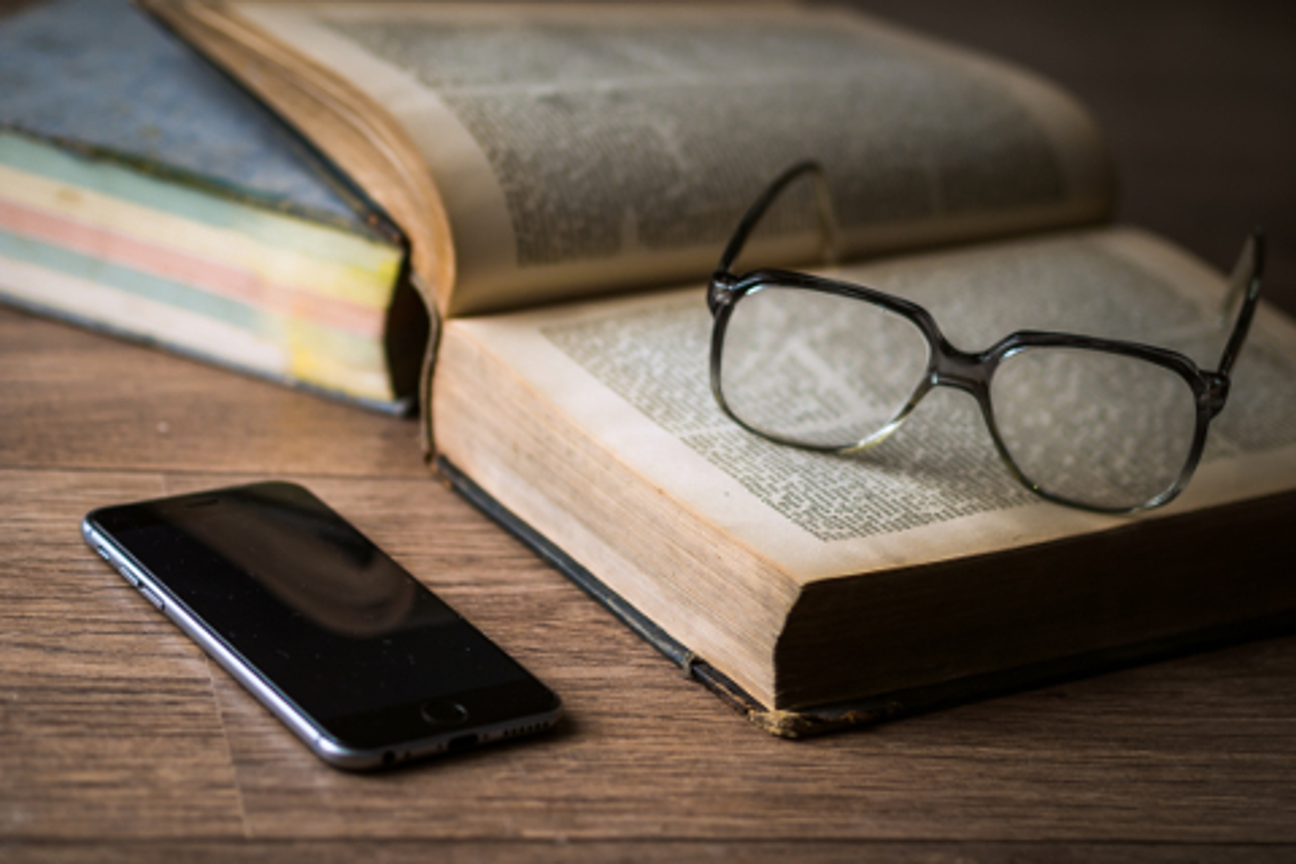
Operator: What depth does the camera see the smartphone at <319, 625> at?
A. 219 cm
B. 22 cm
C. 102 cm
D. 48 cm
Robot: D
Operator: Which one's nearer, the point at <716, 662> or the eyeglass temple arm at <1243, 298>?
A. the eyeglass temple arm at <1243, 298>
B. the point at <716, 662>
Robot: B
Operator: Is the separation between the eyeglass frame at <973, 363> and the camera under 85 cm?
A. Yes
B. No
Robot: A
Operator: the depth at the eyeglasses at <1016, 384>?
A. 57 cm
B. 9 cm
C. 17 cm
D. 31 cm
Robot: A
